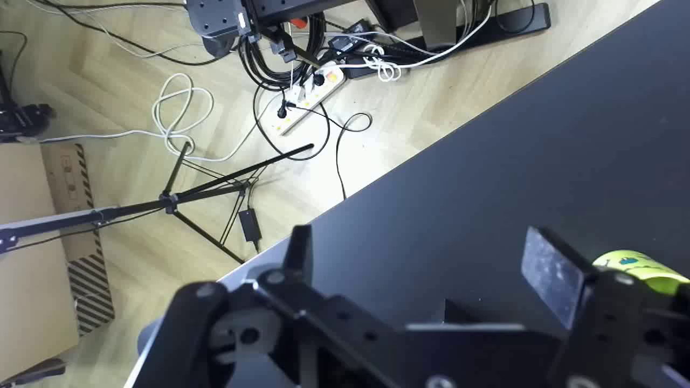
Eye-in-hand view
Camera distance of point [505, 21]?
From where the picture was taken, point [505, 21] is about 46.1 inches away.

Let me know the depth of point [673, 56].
Point [673, 56] appears at a camera distance of 17.6 inches.

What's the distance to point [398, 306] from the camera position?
From where the picture was taken, point [398, 306] is about 22.5 inches away.

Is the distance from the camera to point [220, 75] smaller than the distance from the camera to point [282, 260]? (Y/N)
N

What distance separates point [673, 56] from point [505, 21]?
The distance of point [673, 56] from point [505, 21] is about 32.1 inches.

